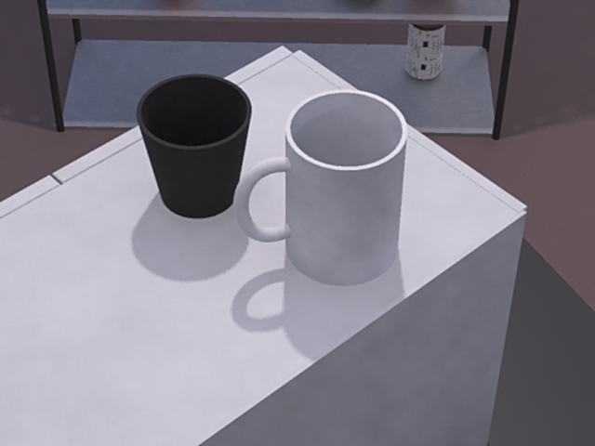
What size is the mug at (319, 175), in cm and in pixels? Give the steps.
Real span ≈ 12.4 cm
Edge pixels: (311, 278), (326, 91)
Span in pixels = sqrt((326 - 311)^2 + (278 - 91)^2) = 188 px
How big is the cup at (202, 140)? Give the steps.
Real span ≈ 9.7 cm
Edge pixels: (182, 76), (224, 210)
Span in pixels = sqrt((224 - 182)^2 + (210 - 76)^2) = 140 px
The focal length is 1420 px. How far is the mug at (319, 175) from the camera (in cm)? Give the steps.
Distance from the camera = focal length * real span / span in pixels = 1420 * 12.4 / 188 = 93.7 cm
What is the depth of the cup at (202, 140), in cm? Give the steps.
Distance from the camera = focal length * real span / span in pixels = 1420 * 9.7 / 140 = 98.4 cm
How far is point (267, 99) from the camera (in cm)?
107.7
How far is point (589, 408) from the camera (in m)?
1.216
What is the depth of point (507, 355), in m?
1.257
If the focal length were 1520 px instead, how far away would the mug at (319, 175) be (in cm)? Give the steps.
Distance from the camera = focal length * real span / span in pixels = 1520 * 12.4 / 188 = 100.3 cm
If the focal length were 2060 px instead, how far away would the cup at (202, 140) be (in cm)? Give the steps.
Distance from the camera = focal length * real span / span in pixels = 2060 * 9.7 / 140 = 142.7 cm
